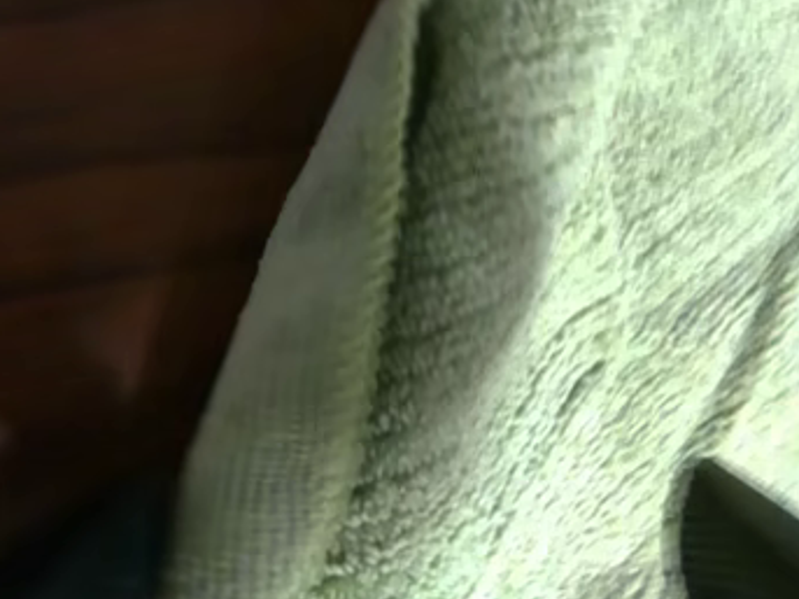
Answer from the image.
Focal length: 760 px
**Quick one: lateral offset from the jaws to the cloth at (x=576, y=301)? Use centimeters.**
3.4 right

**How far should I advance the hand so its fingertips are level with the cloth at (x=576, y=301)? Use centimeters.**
5.4

